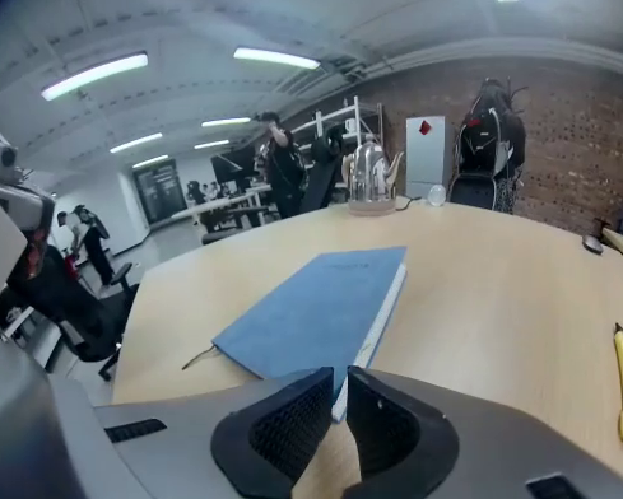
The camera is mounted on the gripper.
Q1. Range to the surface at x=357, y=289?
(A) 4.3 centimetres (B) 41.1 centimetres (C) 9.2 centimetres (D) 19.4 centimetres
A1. D

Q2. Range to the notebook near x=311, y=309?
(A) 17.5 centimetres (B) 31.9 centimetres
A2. A

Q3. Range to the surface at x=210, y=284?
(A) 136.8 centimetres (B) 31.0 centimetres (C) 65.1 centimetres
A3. B

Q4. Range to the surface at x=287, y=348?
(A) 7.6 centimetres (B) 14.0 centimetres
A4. B

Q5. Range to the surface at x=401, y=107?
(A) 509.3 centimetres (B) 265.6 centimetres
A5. B

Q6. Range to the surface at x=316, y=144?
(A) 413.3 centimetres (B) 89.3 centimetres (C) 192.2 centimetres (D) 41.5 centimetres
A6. B

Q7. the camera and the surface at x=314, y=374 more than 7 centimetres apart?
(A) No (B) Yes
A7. B

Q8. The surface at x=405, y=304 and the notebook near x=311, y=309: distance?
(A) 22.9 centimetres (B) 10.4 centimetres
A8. B

